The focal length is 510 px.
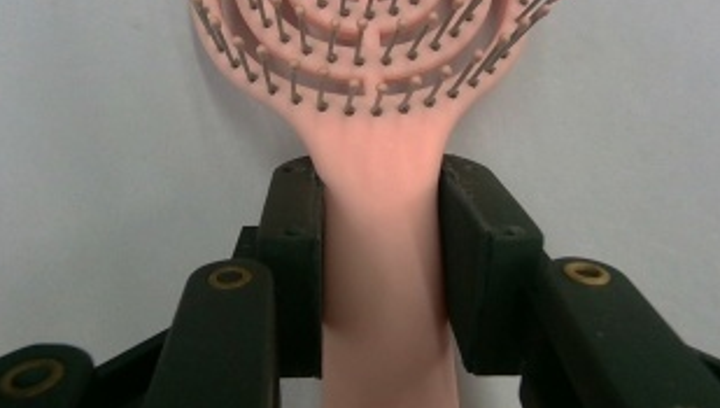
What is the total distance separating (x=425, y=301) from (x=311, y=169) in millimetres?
33

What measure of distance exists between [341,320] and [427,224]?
0.92 inches

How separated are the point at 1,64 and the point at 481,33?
0.104 meters

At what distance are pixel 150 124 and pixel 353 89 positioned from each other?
5.0 cm

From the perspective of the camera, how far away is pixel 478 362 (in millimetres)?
82

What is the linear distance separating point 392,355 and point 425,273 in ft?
0.051

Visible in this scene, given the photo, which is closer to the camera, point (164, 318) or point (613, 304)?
point (613, 304)

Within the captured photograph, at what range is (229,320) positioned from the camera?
0.062 metres

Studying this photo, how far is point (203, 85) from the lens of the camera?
0.114 m

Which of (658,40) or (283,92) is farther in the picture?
(658,40)

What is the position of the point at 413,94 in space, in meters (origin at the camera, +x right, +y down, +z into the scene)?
(0.010, -0.020, 0.093)

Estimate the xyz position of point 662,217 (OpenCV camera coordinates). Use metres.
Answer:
(0.068, 0.003, 0.115)

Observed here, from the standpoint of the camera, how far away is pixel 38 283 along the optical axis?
0.353 ft

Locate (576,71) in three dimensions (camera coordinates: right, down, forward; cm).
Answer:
(4.9, -3.0, 11.6)

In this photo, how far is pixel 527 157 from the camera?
0.374 ft

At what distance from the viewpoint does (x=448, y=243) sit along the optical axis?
9.1cm

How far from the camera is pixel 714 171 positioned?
116 millimetres

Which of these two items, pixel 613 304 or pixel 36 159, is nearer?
pixel 613 304

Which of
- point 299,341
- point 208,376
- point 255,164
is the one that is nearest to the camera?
point 208,376

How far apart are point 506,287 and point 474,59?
0.139ft

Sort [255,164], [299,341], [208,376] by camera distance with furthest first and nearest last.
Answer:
[255,164] > [299,341] > [208,376]

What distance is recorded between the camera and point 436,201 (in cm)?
9.5

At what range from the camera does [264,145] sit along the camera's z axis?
0.102 metres
